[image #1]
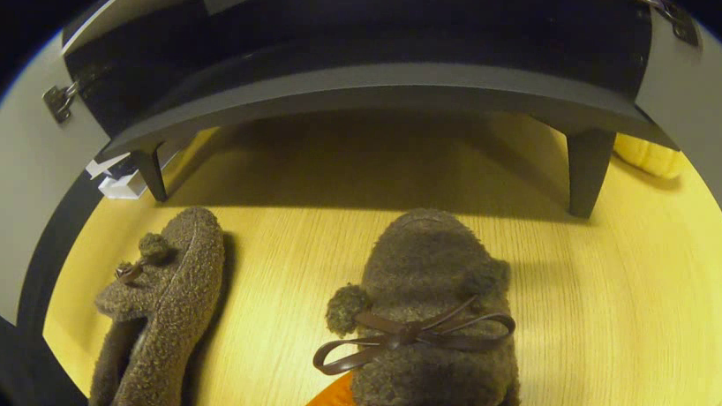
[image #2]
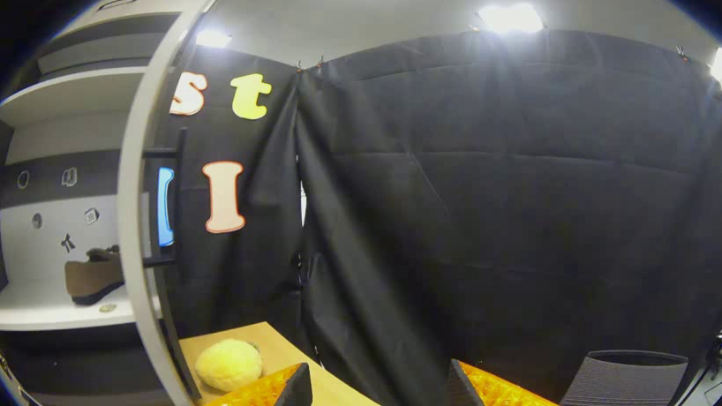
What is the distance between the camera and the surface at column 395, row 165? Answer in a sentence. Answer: The surface at column 395, row 165 is at a depth of 92.1 cm.
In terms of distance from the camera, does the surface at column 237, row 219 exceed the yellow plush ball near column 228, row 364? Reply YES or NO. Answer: YES
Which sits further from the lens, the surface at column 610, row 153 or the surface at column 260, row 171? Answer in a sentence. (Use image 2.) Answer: Depth comparison of the surface at column 260, row 171 and the surface at column 610, row 153: the farther is the surface at column 260, row 171.
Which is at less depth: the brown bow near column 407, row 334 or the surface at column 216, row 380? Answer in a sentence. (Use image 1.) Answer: Looking at the brown bow near column 407, row 334 and the surface at column 216, row 380, what sits nearer the lens is the brown bow near column 407, row 334.
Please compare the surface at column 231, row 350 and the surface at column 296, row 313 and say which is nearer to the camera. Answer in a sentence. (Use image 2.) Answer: In the comparison between the surface at column 231, row 350 and the surface at column 296, row 313, the closer to the camera is the surface at column 231, row 350.
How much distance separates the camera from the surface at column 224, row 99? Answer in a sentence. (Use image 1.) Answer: Relative to the camera, the surface at column 224, row 99 sits at a depth of 18.1 cm.
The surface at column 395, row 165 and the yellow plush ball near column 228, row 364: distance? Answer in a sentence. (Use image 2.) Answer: A straight line from the surface at column 395, row 165 to the yellow plush ball near column 228, row 364 would be 82.5 cm long.
